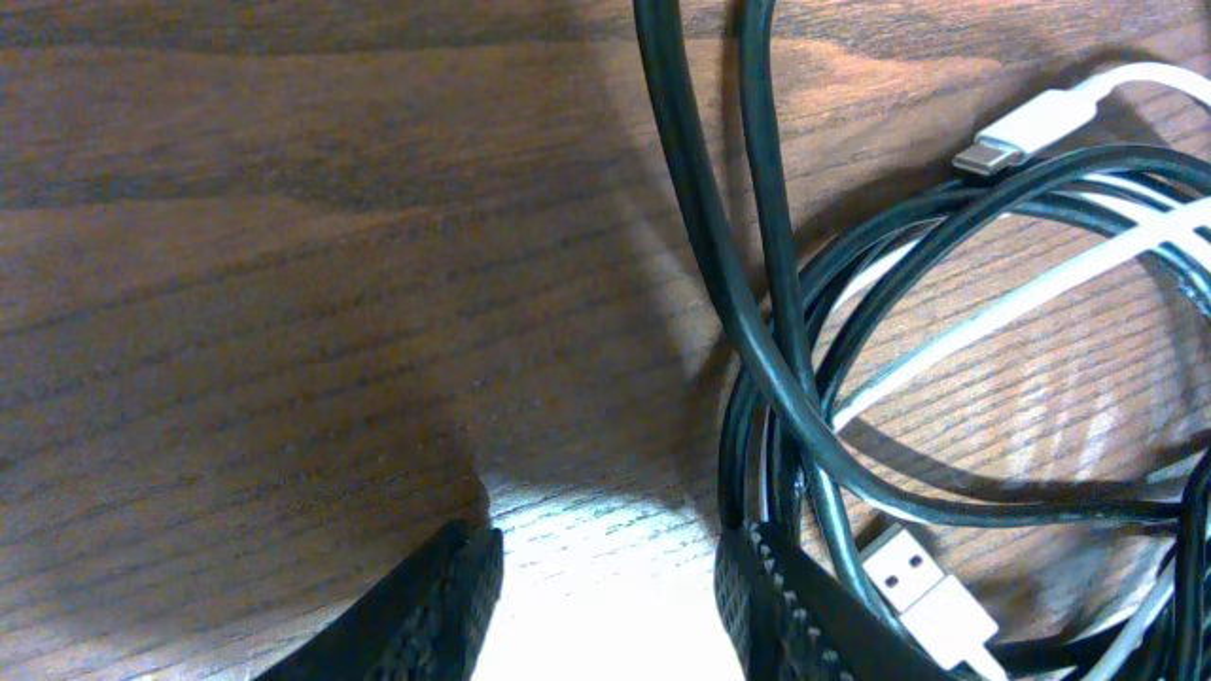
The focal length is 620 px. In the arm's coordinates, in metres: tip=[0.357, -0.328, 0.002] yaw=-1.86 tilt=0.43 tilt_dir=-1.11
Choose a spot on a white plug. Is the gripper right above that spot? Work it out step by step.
White plug: at (943, 615)
Where the gripper would land: (589, 535)
Offset right in the picture ≈ 0.068 m
Offset up in the picture ≈ -0.021 m
Picture right, in the arm's axes = (cos(yaw), sin(yaw)) = (cos(-1.86), sin(-1.86)) = (-0.285, -0.958)
Picture up, in the arm's axes = (-sin(yaw), cos(yaw)) = (0.958, -0.285)
Move = offset right * picture right + offset up * picture up = 0.068 * (-0.285, -0.958) + (-0.021) * (0.958, -0.285) = (-0.039, -0.059) m
New position = tip + move = (0.357, -0.328) + (-0.039, -0.059) = (0.318, -0.387) m
Distance to move = sqrt((-0.039)^2 + (-0.059)^2) = 0.071 m
Lined up (within 0.02 m)? 0.071 >= 0.02, so no
